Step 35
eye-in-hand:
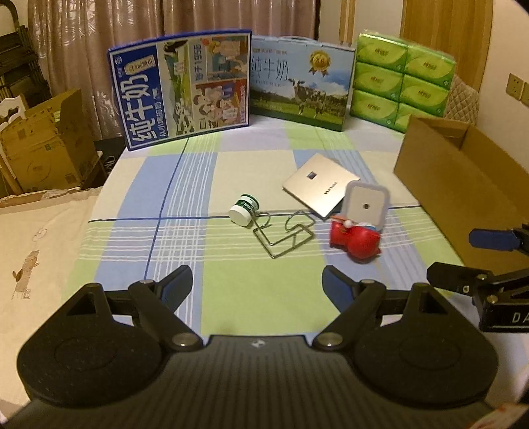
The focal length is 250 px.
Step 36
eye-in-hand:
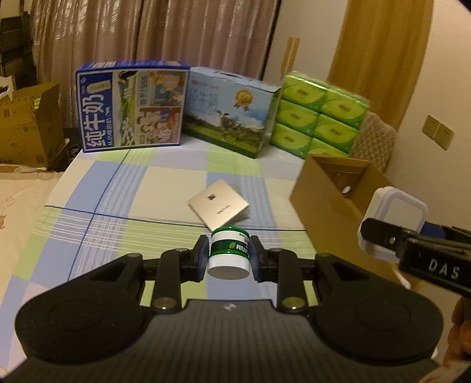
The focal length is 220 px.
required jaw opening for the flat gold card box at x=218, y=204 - 8.6cm
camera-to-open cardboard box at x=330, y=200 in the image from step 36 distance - 35.6cm
